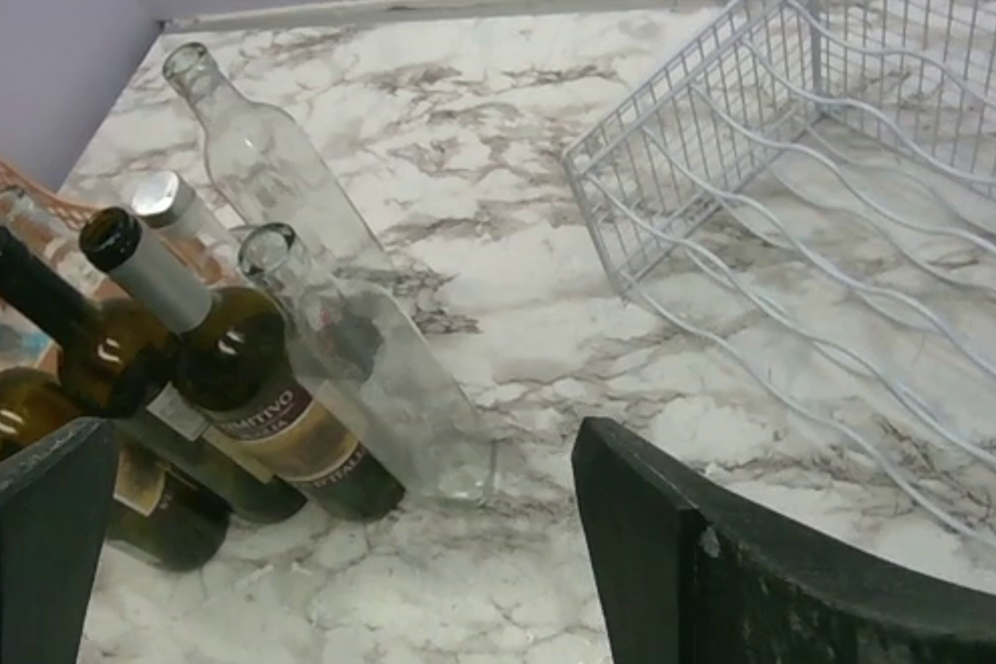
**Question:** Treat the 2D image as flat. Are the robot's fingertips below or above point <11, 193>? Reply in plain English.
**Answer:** In the 2D image, the robot's fingertips are below point <11, 193>.

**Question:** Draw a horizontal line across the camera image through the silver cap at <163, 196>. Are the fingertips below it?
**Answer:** Yes.

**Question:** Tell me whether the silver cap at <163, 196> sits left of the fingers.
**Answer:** Yes

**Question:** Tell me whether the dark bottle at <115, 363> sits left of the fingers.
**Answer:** Yes

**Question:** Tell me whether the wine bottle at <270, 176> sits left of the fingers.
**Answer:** Yes

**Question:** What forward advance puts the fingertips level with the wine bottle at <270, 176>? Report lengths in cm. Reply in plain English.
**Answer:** Along where the gripper points, the separation between its tips and the wine bottle at <270, 176> is 34.2cm.

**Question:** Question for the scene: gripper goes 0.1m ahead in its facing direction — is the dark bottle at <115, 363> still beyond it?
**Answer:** Yes

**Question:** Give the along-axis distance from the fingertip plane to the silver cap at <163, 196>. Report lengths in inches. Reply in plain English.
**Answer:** Projected onto the approach axis, the distance from the fingertips to the silver cap at <163, 196> comes to 11.0in.

